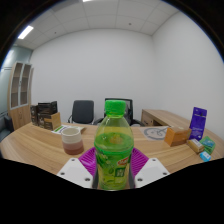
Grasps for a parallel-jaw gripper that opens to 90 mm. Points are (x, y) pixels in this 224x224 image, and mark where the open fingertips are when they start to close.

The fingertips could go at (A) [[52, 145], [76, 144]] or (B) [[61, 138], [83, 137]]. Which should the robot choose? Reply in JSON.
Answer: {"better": "B", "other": "slips"}

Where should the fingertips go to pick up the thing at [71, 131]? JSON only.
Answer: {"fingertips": [[60, 139], [83, 137]]}

